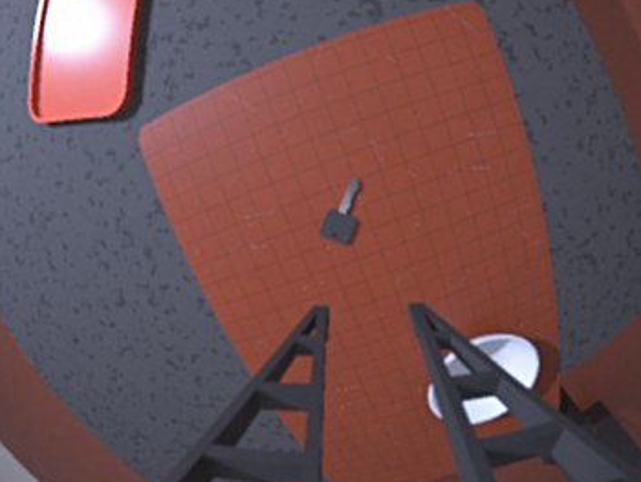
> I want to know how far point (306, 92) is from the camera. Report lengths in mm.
254 mm
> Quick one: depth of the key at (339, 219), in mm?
280 mm
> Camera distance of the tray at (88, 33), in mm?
241 mm
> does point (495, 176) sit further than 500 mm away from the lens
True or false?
false
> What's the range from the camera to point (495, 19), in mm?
221 mm
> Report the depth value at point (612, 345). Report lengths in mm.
1258 mm
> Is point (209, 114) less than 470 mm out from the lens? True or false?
true
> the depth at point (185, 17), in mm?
238 mm
